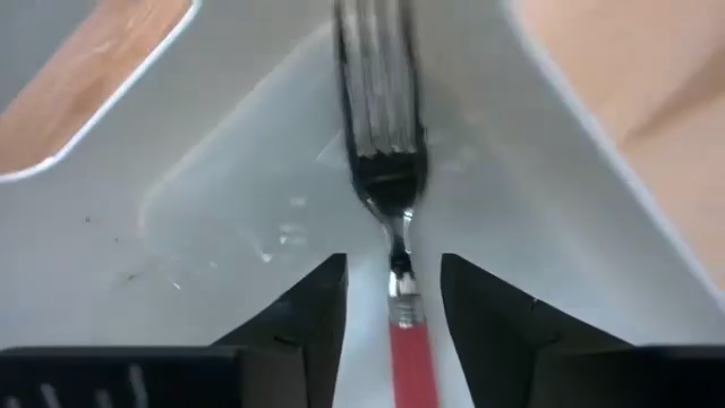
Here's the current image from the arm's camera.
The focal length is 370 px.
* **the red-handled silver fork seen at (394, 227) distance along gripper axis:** 2 cm
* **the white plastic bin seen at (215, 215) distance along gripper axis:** 3 cm
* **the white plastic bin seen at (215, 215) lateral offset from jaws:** left 6 cm
